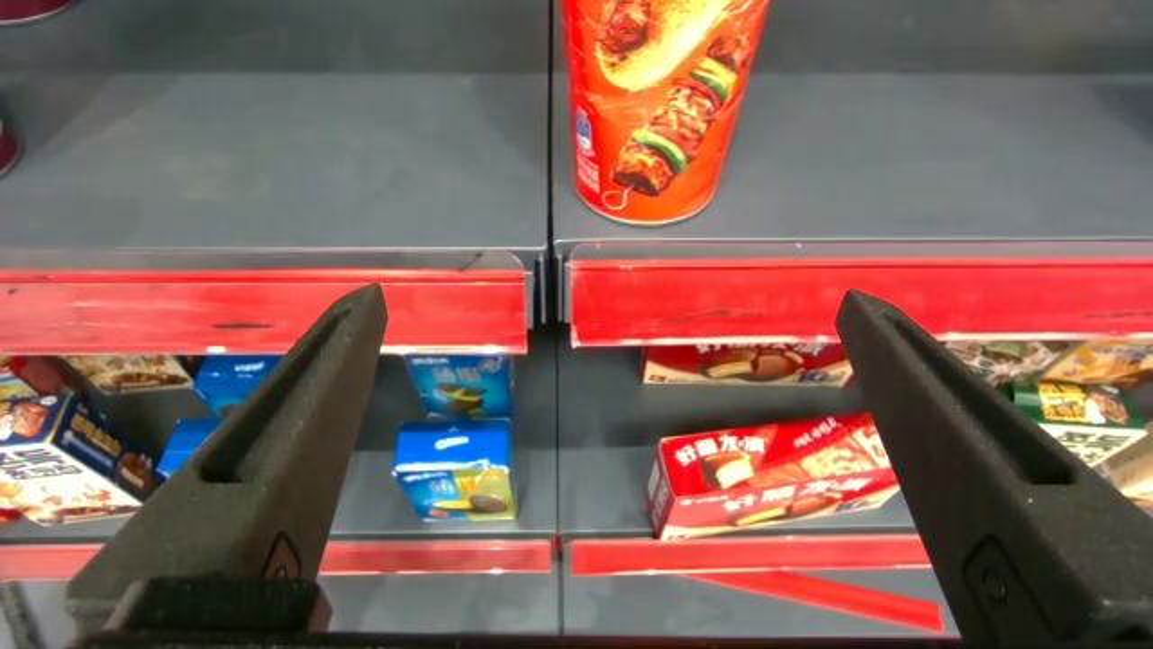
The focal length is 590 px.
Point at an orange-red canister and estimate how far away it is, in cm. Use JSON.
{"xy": [658, 109], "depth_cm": 21.5}
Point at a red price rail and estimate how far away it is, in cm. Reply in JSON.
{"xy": [271, 310], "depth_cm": 25.5}
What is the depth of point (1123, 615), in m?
0.063
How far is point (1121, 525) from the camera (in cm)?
7.1
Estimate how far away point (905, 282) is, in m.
0.251
